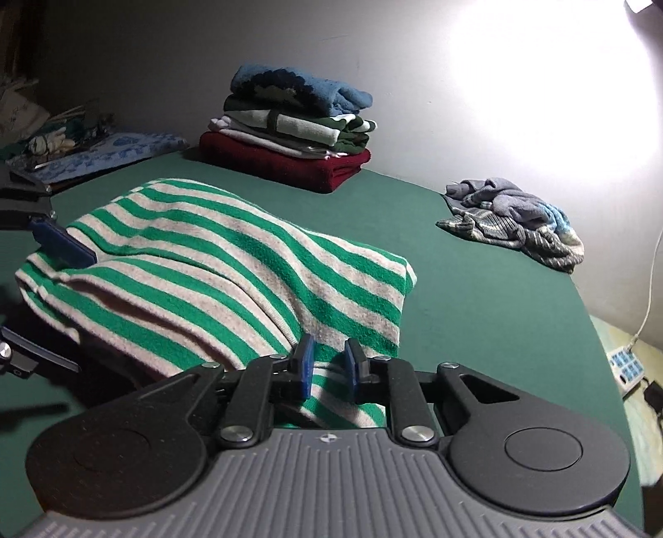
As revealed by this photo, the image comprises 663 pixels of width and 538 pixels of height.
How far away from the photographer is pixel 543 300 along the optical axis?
12.92 inches

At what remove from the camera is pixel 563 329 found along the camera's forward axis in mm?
282

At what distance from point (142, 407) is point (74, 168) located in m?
0.66

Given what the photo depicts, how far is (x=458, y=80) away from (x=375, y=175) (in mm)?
276

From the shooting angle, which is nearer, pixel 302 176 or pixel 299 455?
pixel 299 455

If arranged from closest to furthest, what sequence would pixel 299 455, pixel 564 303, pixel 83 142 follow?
pixel 299 455
pixel 564 303
pixel 83 142

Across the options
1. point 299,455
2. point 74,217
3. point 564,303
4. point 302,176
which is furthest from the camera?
point 302,176

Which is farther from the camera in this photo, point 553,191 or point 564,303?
point 553,191

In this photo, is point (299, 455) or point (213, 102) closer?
point (299, 455)

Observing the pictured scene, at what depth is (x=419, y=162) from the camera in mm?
606

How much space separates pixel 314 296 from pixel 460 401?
0.396 ft

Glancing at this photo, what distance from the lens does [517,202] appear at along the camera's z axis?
462 mm

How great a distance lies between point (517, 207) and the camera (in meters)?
0.46

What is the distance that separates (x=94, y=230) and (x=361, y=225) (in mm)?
308

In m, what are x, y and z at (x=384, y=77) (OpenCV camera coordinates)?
(0.117, -0.397, 0.549)

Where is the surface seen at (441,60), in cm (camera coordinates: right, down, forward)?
(22.8, -42.0, 49.0)

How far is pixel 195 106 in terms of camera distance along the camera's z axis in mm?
715

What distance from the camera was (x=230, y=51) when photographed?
61.7 centimetres

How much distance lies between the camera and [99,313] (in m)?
0.13

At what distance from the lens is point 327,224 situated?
382mm

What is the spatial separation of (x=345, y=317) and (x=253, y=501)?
13.7 cm

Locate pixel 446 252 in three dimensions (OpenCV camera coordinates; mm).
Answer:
(153, -21, 382)

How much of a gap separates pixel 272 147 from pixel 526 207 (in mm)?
447
